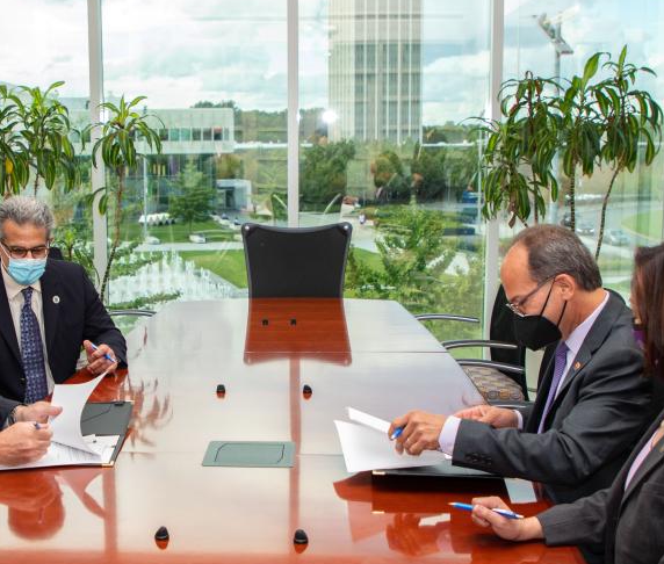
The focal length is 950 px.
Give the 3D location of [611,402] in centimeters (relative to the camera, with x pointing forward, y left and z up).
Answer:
(245, -72, -31)

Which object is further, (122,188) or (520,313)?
(122,188)

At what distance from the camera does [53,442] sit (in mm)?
2491

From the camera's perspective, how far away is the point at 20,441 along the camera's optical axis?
7.69ft

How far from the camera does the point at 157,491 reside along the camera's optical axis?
218 cm

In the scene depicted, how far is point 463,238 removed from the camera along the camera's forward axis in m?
7.67

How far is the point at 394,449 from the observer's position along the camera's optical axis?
240 centimetres

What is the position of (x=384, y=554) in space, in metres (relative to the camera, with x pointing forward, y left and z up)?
(1.86, -0.10, -0.54)

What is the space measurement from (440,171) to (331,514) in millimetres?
5760

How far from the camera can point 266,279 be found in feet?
19.9

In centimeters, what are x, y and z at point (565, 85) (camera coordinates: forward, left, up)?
(737, -178, 150)

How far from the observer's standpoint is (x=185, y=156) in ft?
25.1

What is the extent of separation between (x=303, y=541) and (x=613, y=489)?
66 cm

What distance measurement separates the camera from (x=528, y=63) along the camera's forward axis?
7.42 m

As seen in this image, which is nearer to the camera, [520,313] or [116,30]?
[520,313]

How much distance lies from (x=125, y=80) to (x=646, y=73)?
13.2 ft

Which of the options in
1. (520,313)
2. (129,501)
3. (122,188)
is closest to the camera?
(129,501)

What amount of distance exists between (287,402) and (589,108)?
14.7 feet

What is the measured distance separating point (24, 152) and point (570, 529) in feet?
19.3

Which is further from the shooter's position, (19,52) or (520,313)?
(19,52)

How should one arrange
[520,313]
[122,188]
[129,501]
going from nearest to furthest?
[129,501], [520,313], [122,188]

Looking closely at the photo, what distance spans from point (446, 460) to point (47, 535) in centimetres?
100

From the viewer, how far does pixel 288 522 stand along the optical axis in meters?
2.01
